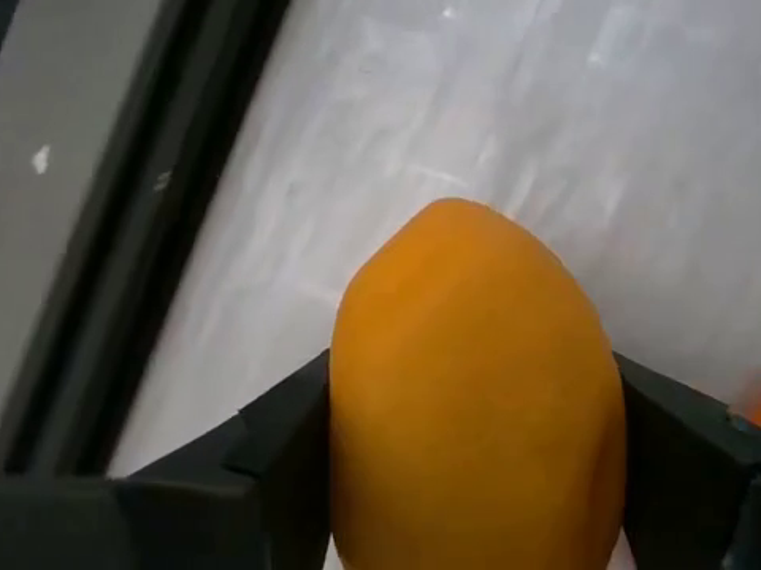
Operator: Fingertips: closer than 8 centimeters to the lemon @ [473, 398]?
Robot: yes
